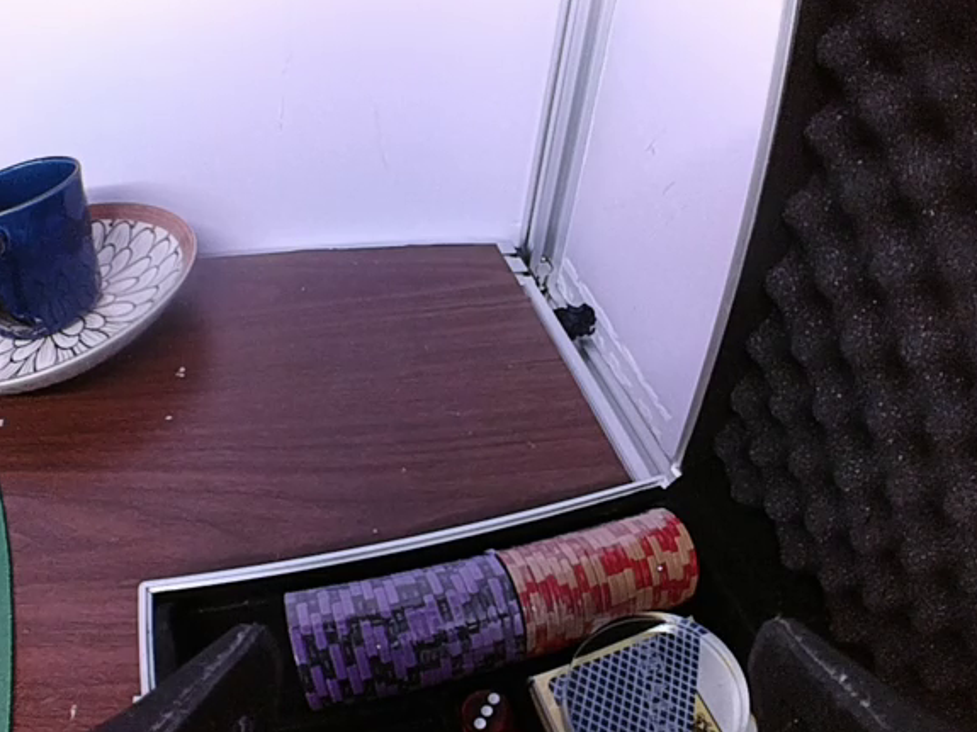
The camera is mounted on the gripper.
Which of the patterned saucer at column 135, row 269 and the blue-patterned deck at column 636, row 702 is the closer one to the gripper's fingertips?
The blue-patterned deck
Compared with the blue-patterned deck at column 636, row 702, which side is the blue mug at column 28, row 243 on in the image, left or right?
Left
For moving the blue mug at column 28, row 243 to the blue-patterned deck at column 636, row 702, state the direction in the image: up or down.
Down
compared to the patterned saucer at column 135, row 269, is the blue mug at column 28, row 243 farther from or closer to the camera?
Closer
